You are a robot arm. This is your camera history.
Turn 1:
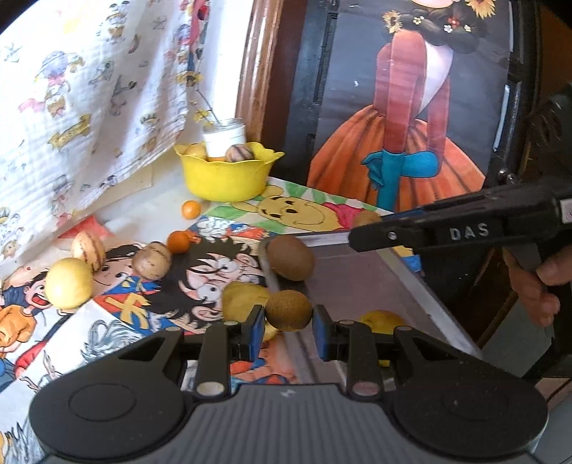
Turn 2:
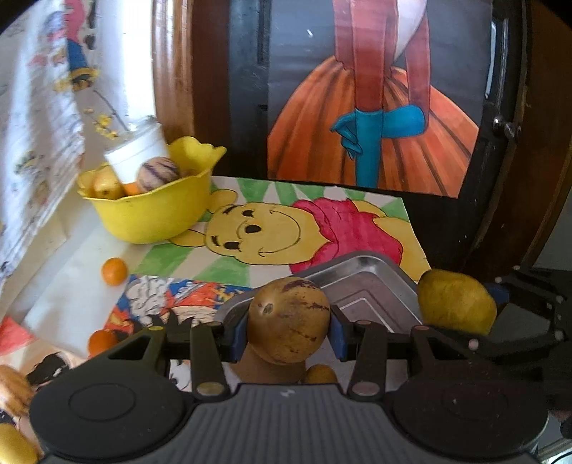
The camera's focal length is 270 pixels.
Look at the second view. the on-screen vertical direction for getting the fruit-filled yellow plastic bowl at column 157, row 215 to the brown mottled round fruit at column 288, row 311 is down
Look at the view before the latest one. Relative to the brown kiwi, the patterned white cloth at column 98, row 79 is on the left in the image.
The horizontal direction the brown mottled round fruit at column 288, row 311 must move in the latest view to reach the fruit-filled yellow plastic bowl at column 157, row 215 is left.
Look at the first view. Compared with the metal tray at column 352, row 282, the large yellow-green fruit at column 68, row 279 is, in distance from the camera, closer.
